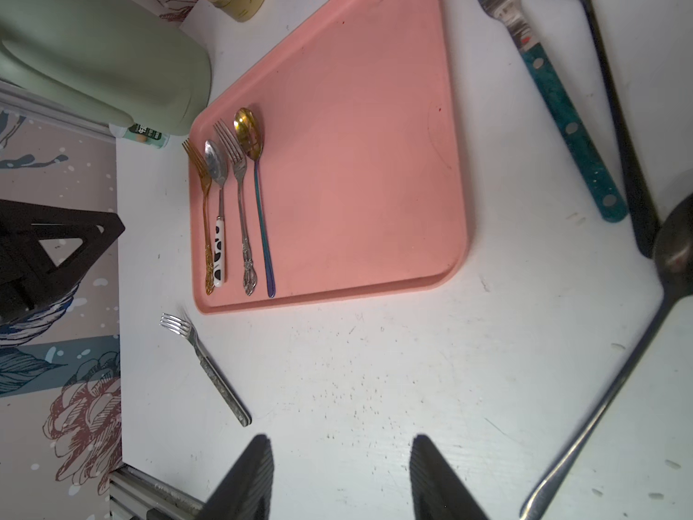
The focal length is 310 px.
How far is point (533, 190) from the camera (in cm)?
20.6
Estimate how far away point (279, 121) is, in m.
0.359
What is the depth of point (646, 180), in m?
0.173
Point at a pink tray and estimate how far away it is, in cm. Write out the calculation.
Position in the image: (349, 94)
Endpoints: (304, 22), (334, 299)
Apparent span = √((334 − 304)² + (299 − 22)²) = 279 px
Physical span ≈ 27.5 cm
Distance = focal length × physical span / apparent span = 310 × 27.5 / 279 = 30.6 cm
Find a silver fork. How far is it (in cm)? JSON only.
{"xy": [179, 326], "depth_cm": 48.9}
